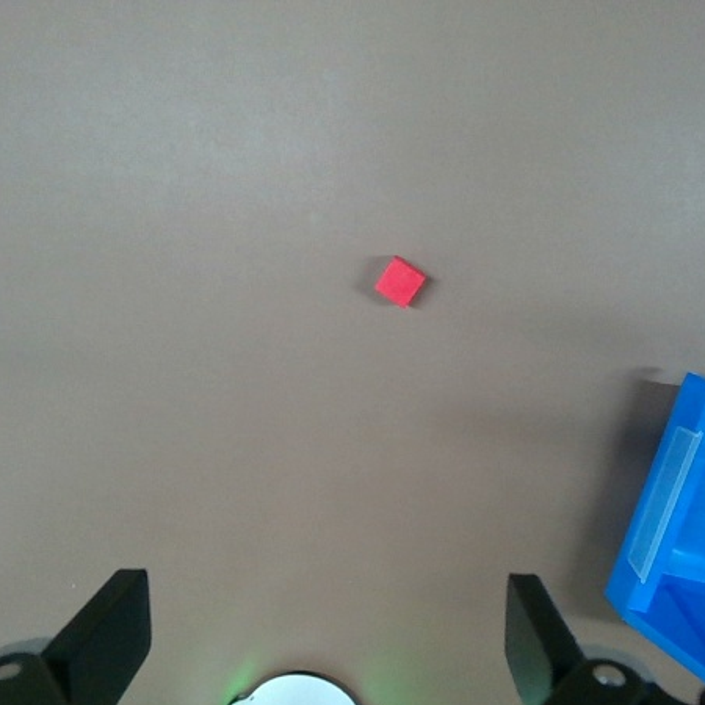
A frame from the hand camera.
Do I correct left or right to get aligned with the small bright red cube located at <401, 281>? right
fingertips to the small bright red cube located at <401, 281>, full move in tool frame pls 0.043 m right, then 0.122 m up, then 0.422 m forward
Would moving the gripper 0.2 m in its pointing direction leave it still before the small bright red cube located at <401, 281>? yes
